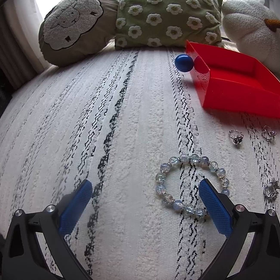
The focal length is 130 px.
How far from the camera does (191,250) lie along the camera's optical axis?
8.3 cm

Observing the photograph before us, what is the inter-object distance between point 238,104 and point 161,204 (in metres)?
0.172

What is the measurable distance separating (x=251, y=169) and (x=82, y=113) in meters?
0.258

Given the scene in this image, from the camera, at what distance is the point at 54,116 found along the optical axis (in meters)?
0.216

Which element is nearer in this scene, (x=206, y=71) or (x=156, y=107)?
(x=206, y=71)

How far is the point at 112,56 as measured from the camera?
13.65 inches

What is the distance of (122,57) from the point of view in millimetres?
326

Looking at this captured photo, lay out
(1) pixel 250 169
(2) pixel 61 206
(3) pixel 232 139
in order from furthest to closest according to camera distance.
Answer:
(3) pixel 232 139
(1) pixel 250 169
(2) pixel 61 206

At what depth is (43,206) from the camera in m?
0.121

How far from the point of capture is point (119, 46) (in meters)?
0.366

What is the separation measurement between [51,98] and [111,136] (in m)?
0.227

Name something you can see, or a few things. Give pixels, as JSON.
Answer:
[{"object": "pale bead bracelet", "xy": [189, 183]}]

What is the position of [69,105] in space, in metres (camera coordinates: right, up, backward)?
(-0.136, 0.067, -0.225)

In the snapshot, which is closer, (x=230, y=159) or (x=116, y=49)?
(x=230, y=159)

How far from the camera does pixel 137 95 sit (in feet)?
0.680

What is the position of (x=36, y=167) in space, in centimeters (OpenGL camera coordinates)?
(-16.1, -4.2, -15.5)

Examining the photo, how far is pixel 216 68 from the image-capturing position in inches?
9.59

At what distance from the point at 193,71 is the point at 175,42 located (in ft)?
0.635
